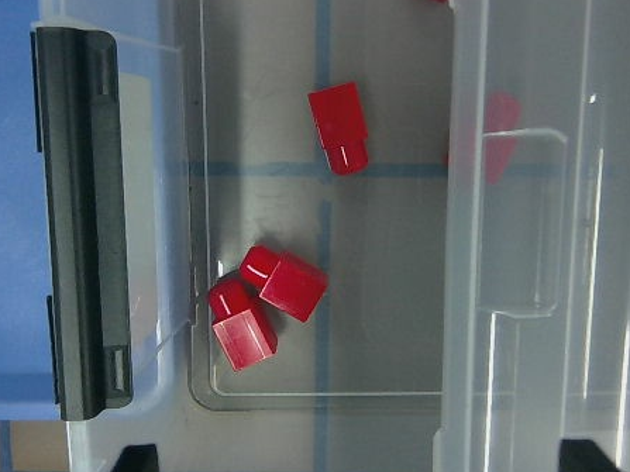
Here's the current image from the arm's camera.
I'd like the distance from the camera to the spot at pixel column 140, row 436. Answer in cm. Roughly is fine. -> about 38 centimeters
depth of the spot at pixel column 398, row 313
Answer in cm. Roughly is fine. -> about 47 centimeters
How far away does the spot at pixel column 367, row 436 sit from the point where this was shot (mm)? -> about 491 millimeters
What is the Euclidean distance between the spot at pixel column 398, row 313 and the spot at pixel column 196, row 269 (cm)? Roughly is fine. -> about 15 centimeters
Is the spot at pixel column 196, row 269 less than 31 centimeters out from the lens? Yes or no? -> no
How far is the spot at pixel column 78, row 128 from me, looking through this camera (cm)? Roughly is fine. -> about 28 centimeters
